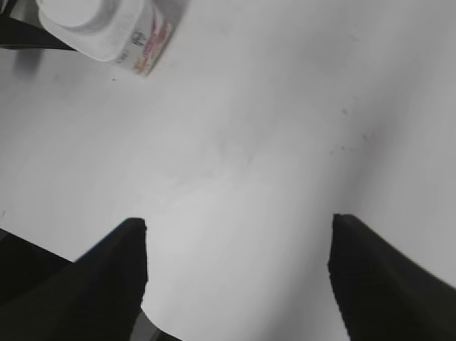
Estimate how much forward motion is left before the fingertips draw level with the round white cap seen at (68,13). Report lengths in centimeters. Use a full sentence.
Ignoring sideways offset, the round white cap seen at (68,13) is ahead of the fingertips along the approach axis by 13.9 centimeters.
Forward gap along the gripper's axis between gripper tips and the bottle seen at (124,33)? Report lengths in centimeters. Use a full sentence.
Moving straight along its axis, the tool tip reaches the level of the bottle seen at (124,33) after 15.1 centimeters.
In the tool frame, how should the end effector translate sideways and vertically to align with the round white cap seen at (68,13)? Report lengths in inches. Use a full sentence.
To center the round white cap seen at (68,13) on the tool axis, the gripper moves 3.8 inches left and 2.6 inches up.
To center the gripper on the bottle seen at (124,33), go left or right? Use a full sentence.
Relative to the gripper, the bottle seen at (124,33) is on the left.
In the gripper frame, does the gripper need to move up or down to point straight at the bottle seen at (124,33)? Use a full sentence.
For pointing at the bottle seen at (124,33), the required vertical shift in the gripper's frame is up.
